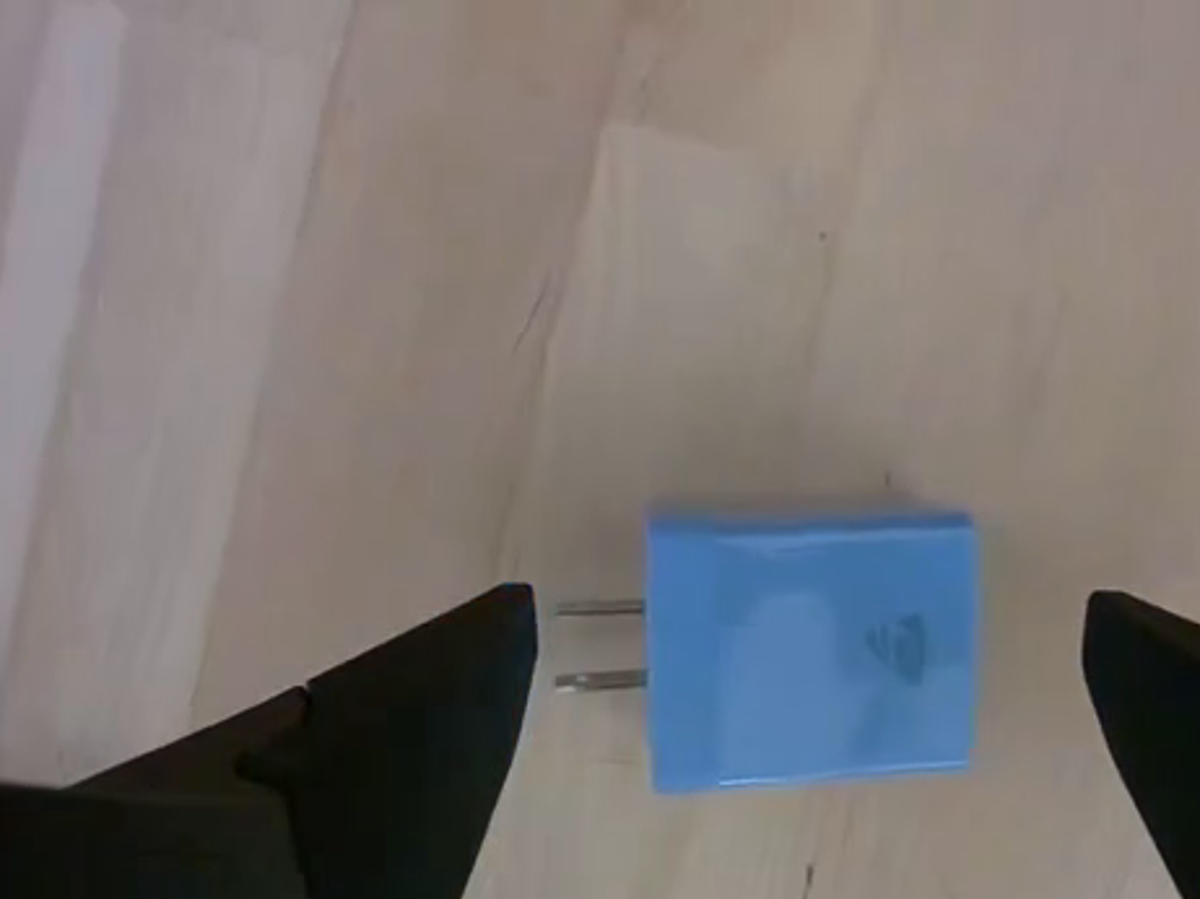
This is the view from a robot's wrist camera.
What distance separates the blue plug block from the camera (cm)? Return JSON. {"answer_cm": 14}
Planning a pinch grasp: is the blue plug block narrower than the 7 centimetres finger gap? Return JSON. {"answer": true}
